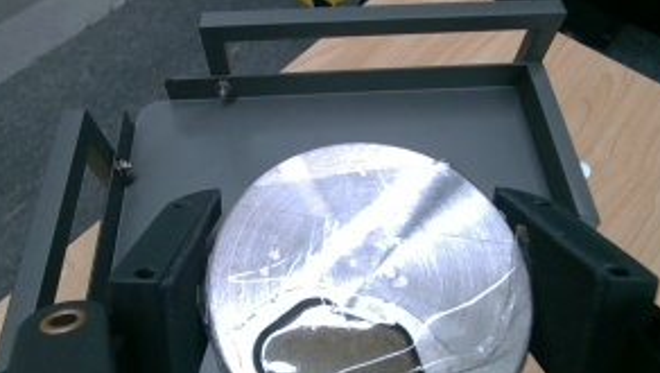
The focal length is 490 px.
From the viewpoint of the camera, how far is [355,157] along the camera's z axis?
9.4cm

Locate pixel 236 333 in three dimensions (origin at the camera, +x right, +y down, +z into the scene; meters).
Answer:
(-0.015, 0.023, 0.077)

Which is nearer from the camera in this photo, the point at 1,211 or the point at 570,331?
the point at 570,331

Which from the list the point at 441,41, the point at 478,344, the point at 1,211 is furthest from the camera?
the point at 1,211

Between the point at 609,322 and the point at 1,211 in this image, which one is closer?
the point at 609,322

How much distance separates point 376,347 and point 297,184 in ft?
0.105

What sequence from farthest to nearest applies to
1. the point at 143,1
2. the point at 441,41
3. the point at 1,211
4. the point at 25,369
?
the point at 143,1
the point at 1,211
the point at 441,41
the point at 25,369

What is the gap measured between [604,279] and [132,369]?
0.072 meters

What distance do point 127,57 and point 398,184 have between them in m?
1.776

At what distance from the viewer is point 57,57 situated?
1.650m

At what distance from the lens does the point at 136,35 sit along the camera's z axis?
1715 mm

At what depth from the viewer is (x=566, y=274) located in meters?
0.082

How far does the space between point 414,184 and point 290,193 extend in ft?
0.075

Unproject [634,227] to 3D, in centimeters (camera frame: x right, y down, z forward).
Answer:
(30.1, 4.1, 49.9)

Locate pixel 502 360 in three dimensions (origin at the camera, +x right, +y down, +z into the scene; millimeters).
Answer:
(27, 27, 77)

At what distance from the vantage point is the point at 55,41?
164.7 cm

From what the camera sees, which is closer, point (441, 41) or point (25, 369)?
point (25, 369)

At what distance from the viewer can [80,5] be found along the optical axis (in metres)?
1.734

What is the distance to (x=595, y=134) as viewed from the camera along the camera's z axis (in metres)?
0.557

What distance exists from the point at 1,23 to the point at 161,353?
6.614 ft

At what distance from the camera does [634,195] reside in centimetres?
51.7

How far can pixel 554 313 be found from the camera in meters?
0.085

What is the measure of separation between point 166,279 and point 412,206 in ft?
0.144
